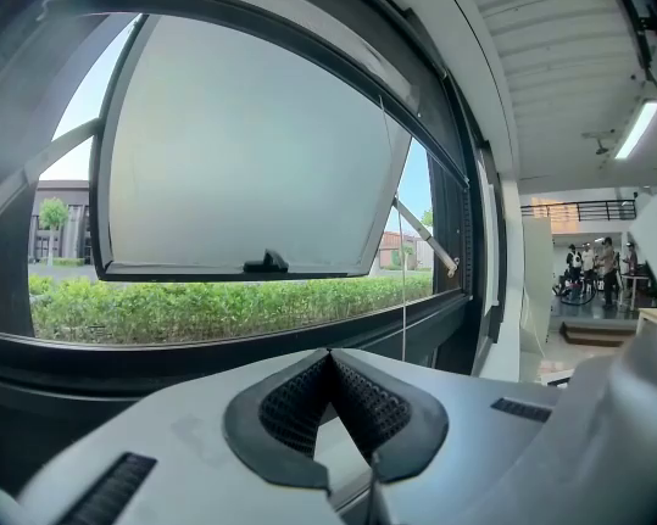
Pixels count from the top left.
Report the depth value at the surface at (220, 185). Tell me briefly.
The depth of the surface at (220, 185) is 345 millimeters.
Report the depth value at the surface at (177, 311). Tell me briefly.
The depth of the surface at (177, 311) is 873 millimeters.
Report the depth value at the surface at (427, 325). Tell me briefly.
The depth of the surface at (427, 325) is 258 millimeters.
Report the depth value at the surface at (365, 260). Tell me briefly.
The depth of the surface at (365, 260) is 686 millimeters.
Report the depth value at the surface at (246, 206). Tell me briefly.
The depth of the surface at (246, 206) is 397 millimeters.
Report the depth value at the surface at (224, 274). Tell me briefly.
The depth of the surface at (224, 274) is 405 millimeters.
